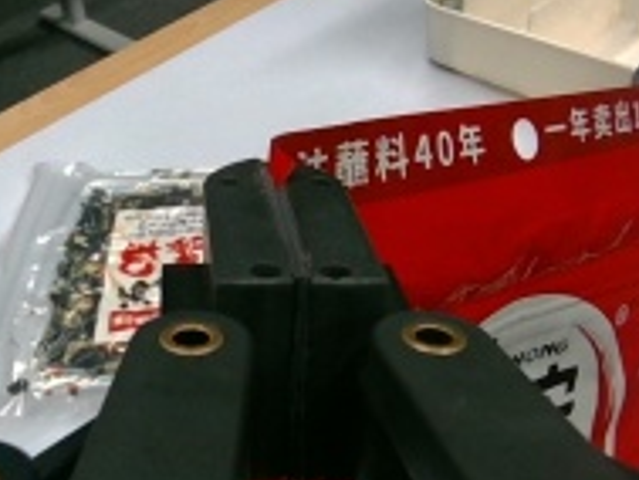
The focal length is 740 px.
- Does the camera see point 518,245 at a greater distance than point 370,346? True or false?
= true
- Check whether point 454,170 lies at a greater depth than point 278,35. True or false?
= false
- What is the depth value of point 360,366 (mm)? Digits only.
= 88
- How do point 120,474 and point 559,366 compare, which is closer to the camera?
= point 120,474
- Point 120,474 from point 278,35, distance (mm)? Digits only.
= 575
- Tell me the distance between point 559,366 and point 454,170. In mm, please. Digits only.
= 67
